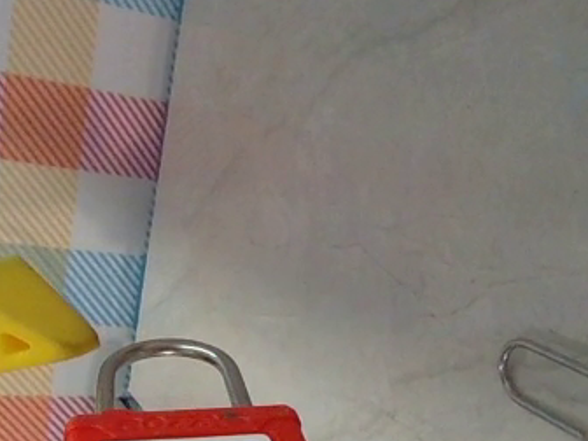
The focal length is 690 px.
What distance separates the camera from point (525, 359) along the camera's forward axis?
1.003ft

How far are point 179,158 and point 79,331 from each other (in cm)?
54.3

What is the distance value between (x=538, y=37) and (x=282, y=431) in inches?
10.58

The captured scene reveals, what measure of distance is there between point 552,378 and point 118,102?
22.55 inches

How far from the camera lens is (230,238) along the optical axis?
563 millimetres

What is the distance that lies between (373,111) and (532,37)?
110 millimetres

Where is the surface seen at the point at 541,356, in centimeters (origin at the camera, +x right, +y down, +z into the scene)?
(10.3, 5.7, 29.9)

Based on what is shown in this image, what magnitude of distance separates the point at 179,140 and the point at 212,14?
0.397 ft

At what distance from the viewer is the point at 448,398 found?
0.339 meters

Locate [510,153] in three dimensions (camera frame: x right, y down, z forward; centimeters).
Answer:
(9.6, -2.9, 33.1)

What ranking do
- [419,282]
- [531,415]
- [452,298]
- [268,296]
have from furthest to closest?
1. [268,296]
2. [419,282]
3. [452,298]
4. [531,415]

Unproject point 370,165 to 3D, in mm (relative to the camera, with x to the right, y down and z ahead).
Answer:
(43, -31, 417)

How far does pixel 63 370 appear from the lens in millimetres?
752

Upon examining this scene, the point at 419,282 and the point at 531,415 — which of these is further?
the point at 419,282

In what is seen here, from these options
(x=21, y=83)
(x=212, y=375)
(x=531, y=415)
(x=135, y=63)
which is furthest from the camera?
(x=135, y=63)

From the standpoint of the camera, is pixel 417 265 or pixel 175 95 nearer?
pixel 417 265

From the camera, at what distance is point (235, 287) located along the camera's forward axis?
0.547 metres

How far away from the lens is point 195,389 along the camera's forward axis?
1.934 feet

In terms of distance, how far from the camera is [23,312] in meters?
0.143

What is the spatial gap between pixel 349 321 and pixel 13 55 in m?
0.473

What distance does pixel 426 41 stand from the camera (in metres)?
0.390

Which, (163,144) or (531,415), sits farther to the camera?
(163,144)

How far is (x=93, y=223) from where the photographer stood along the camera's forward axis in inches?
29.39
